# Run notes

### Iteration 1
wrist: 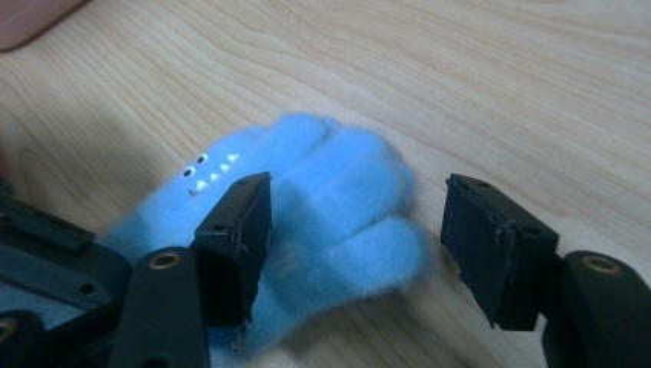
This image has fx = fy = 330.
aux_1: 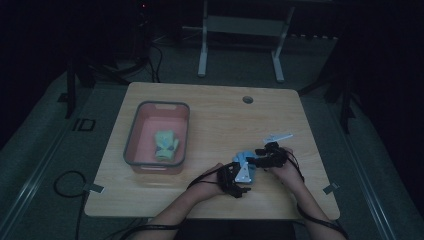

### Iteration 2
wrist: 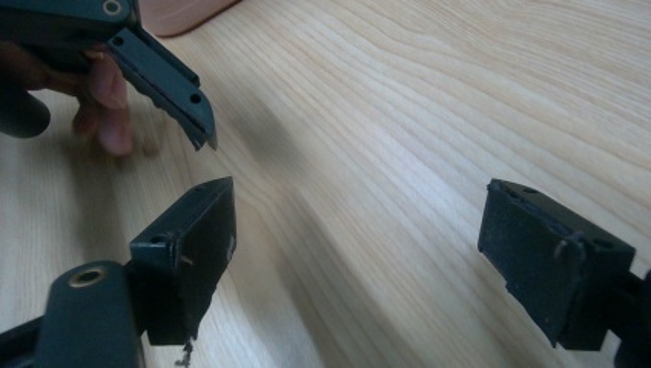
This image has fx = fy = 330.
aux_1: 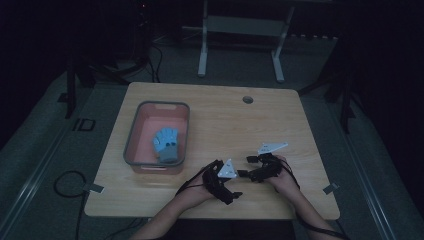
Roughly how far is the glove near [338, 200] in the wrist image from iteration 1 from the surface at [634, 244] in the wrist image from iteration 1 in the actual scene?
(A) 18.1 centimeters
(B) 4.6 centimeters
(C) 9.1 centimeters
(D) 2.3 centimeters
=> (C) 9.1 centimeters
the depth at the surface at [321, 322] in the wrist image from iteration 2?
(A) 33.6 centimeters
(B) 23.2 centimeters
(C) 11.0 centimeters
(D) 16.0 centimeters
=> (C) 11.0 centimeters
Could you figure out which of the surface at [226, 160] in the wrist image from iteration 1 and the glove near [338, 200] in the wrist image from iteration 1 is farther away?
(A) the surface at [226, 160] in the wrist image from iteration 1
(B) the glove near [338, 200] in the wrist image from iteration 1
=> (A) the surface at [226, 160] in the wrist image from iteration 1
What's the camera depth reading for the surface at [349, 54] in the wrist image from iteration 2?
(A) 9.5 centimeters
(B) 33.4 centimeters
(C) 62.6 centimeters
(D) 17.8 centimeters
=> (D) 17.8 centimeters
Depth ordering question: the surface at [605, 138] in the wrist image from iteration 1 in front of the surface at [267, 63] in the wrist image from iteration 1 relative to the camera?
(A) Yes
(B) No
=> (A) Yes
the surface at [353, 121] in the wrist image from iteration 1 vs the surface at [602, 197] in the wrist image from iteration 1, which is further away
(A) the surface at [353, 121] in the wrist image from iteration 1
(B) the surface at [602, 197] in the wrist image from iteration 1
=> (A) the surface at [353, 121] in the wrist image from iteration 1
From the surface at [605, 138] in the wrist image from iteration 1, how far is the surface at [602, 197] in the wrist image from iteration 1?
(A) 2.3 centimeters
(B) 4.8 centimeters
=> (A) 2.3 centimeters
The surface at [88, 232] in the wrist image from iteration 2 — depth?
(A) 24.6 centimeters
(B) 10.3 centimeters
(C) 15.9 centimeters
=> (C) 15.9 centimeters
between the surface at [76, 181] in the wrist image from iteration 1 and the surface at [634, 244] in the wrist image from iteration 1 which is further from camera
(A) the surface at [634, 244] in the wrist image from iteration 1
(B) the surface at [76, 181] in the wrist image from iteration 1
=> (B) the surface at [76, 181] in the wrist image from iteration 1
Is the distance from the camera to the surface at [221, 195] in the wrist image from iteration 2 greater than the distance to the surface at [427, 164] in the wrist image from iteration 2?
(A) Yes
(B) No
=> (B) No
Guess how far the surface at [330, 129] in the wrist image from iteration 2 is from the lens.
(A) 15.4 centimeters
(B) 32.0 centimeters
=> (A) 15.4 centimeters
